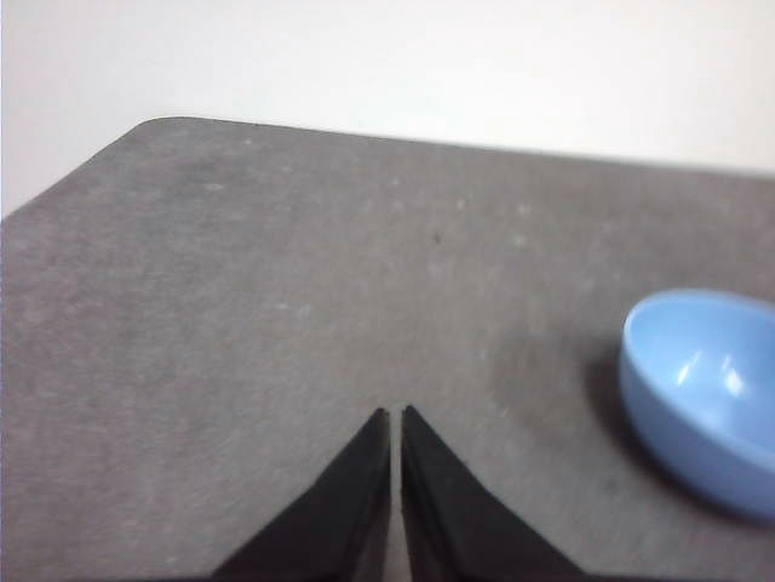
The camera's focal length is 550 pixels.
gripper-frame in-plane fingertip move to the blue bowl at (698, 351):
18 cm right, 8 cm down.
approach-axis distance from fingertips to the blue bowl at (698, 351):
19 cm.
